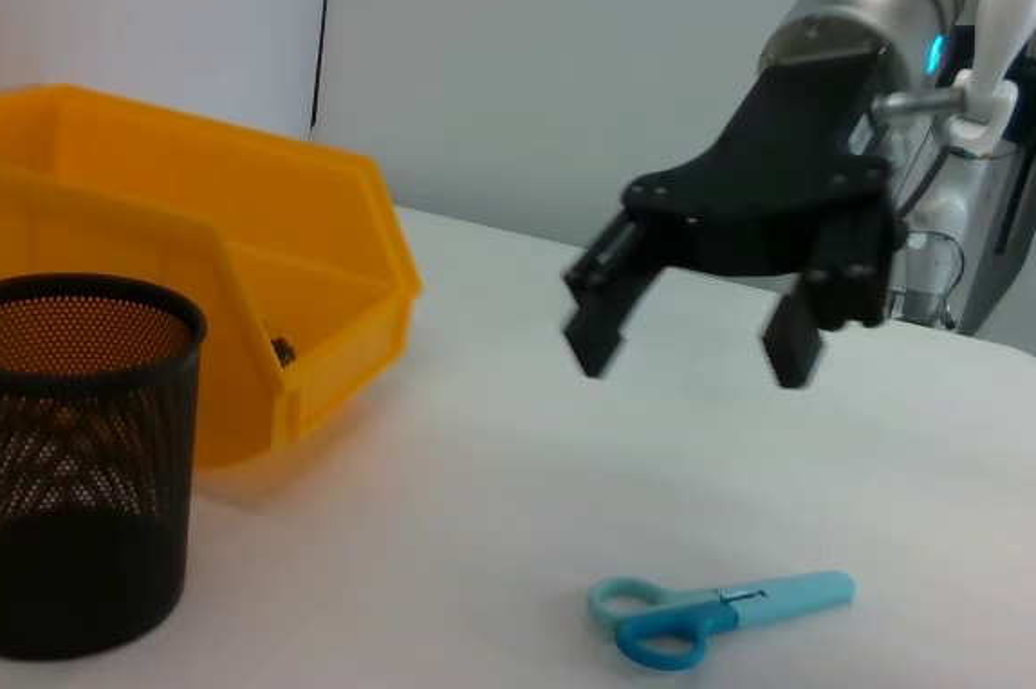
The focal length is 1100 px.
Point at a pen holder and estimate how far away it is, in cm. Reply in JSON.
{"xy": [73, 475], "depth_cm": 34.3}
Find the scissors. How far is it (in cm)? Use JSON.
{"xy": [713, 621], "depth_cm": 42.4}
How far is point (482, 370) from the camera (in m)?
0.618
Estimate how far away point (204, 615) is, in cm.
39.2
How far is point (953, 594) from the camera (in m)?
0.485
